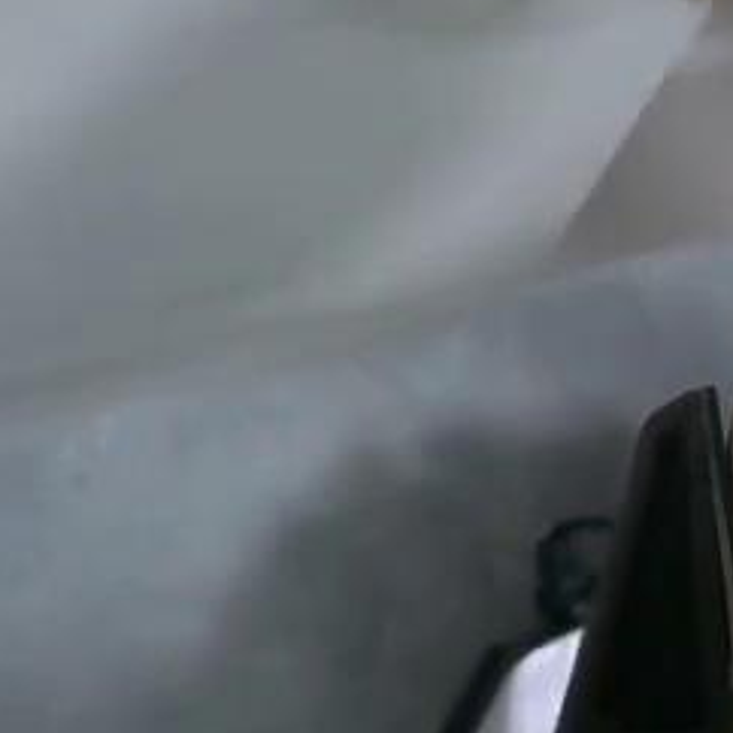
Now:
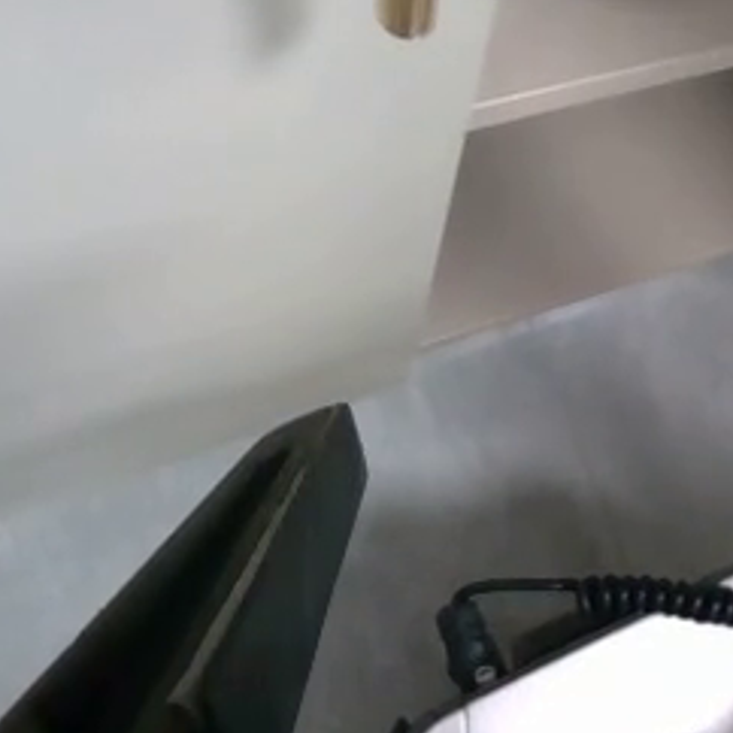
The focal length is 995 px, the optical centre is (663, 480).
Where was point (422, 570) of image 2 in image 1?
[501, 499]
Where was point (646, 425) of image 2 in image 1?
[730, 378]
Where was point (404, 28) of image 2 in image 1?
out of view
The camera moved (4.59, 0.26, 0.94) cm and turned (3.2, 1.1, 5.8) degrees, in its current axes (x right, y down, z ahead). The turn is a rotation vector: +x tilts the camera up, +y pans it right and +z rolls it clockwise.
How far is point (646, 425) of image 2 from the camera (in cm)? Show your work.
Same point in image 1: (730, 378)
Lens distortion: small
With the camera's turn undone = (730, 378) rotated by (-3.2, -1.1, -5.8) degrees = (703, 429)
Disparity in x = 703 - 646 = 57 px
Pixels from centre = 703 - 663 = 40 px
Depth = (focal length · move right - pixels from centre · move ahead) / disparity = (995 · 4.59 - 40 · 0.94) / 57 = (4567.05 - 37.6) / 57 = 4529.45 / 57 = 79.5 cm
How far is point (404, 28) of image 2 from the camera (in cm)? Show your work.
Same point in image 1: out of view, so can't triangulate
Depth by eye ≈ 21.5 cm
